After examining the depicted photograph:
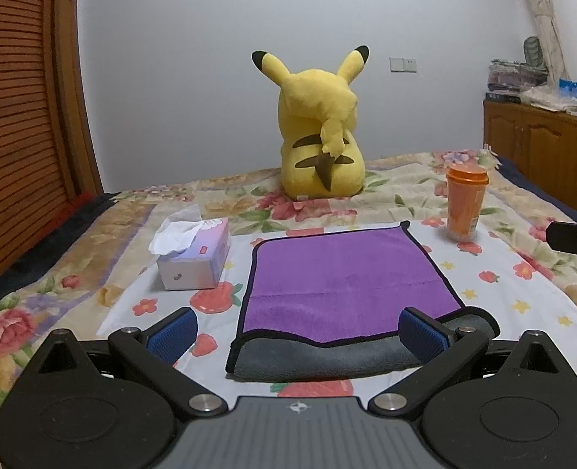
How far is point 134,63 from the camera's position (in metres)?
1.52

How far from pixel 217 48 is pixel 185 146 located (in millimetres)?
621

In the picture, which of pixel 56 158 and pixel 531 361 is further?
pixel 56 158

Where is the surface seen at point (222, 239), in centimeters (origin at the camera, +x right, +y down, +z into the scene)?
(-11.5, 0.8, 53.7)

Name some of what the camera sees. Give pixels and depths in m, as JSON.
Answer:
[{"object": "flat towel", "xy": [348, 275], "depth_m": 0.469}]

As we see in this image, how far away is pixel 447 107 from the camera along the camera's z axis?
1.70 m

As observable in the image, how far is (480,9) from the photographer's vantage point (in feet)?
4.50

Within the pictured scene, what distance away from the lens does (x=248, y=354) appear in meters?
0.31

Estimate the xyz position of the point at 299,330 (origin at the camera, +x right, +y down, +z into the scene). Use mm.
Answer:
(13, 116, 368)

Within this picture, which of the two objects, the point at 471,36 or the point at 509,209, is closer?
the point at 509,209

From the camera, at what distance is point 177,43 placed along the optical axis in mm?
1495

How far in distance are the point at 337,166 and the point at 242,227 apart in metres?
0.29

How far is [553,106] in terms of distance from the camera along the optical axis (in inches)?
41.59

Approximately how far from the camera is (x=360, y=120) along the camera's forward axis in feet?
5.75

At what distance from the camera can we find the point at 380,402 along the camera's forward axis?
5.8 cm

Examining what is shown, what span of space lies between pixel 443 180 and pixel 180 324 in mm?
973

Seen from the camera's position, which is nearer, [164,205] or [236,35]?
[164,205]

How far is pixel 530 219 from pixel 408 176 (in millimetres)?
428
